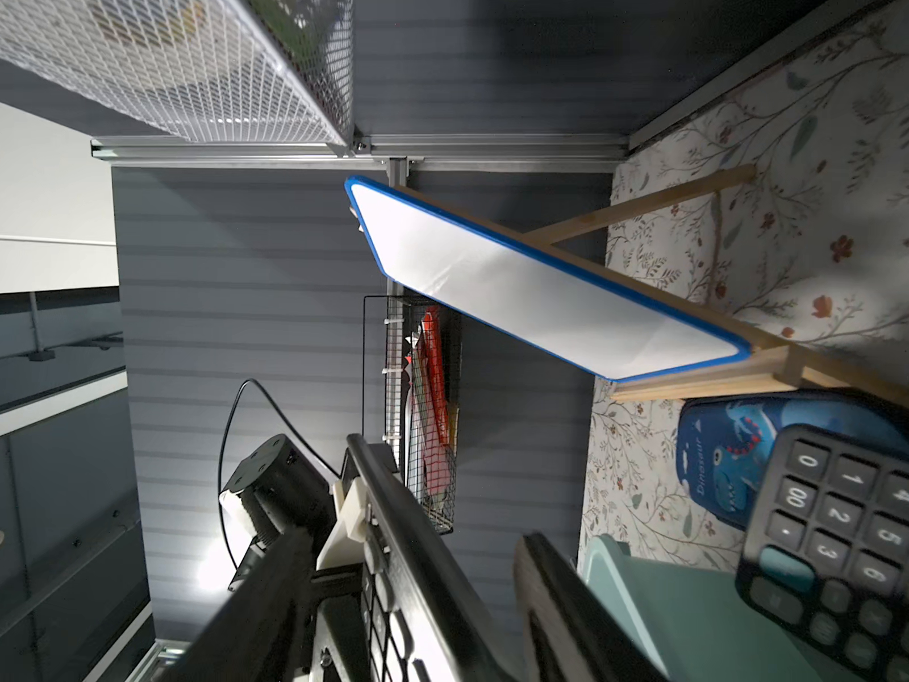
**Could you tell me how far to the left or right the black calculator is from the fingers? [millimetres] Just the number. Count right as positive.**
229

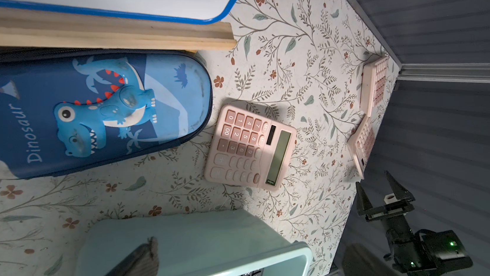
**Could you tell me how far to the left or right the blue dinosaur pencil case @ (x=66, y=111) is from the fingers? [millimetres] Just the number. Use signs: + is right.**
-163

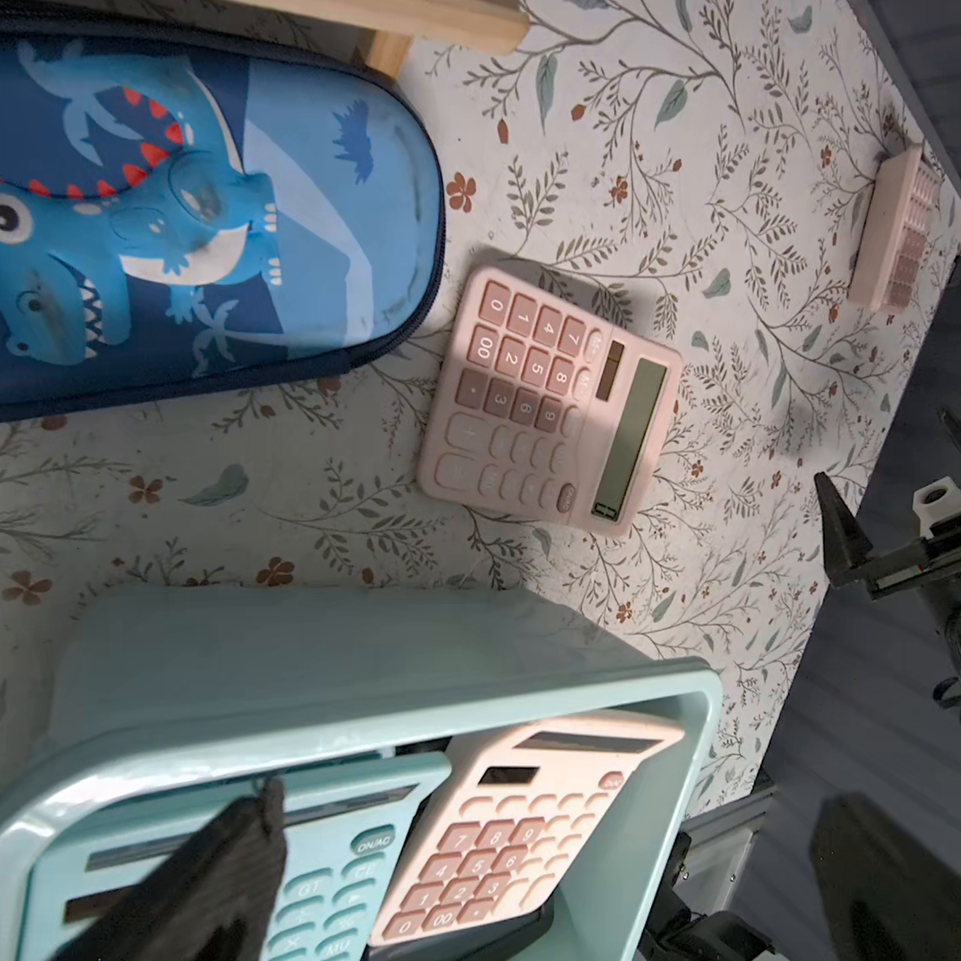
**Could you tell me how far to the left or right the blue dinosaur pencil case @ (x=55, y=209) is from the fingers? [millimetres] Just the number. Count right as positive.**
-146

